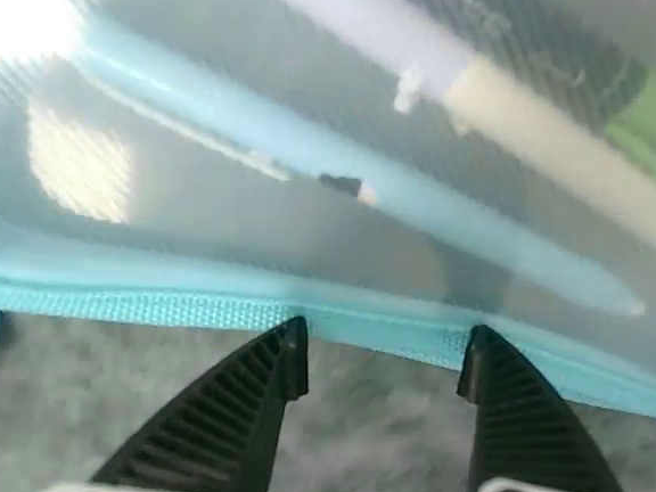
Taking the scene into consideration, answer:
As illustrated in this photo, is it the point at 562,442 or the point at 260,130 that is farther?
the point at 260,130

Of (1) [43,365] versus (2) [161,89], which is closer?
(2) [161,89]

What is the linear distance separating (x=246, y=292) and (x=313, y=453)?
54 millimetres

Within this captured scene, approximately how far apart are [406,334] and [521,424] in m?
0.043

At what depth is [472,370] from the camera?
11.6cm

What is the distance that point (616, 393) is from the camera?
0.455 feet

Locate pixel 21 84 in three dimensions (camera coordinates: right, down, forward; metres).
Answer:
(-0.067, -0.035, 0.115)

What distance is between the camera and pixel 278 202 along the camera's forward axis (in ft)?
0.402

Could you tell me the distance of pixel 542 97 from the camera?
11.6 centimetres

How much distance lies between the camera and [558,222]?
126 mm

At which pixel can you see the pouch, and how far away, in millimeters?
(203, 303), 128 millimeters

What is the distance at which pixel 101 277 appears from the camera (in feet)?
0.423

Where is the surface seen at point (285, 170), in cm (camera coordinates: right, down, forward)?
(-1.0, -1.8, 12.0)

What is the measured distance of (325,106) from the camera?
117 mm

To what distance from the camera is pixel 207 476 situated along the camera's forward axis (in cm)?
7.9

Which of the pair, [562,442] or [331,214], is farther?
[331,214]

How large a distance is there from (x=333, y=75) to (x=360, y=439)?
9.8cm

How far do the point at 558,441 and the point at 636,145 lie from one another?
0.244 ft
